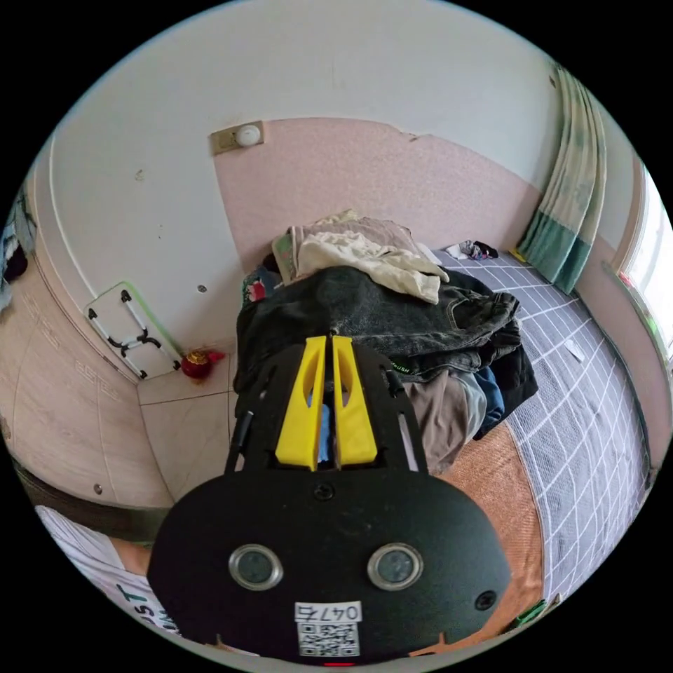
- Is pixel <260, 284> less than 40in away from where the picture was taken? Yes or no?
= Yes
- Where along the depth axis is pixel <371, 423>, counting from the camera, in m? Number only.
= 0.071
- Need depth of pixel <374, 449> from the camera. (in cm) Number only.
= 6.1
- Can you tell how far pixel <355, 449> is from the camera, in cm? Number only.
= 6.2
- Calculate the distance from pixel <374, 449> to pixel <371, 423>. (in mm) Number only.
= 11
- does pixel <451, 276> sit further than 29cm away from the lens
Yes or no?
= Yes
